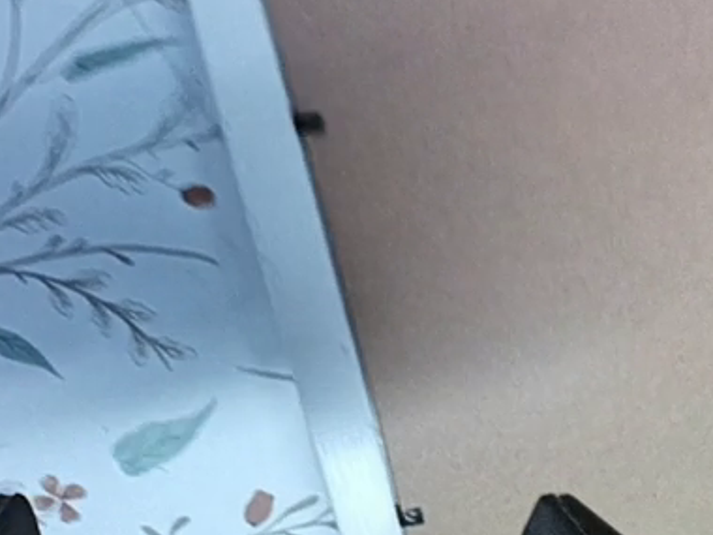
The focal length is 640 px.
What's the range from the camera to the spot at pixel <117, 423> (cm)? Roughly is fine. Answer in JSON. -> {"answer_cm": 15}
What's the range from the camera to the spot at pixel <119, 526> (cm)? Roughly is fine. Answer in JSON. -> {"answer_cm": 16}
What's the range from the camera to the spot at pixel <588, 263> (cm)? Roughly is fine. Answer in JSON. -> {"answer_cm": 16}
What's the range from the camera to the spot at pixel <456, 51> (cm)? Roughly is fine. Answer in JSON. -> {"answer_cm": 15}
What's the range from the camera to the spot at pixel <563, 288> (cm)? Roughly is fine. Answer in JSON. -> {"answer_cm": 16}
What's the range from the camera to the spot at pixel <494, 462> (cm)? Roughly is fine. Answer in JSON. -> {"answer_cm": 17}
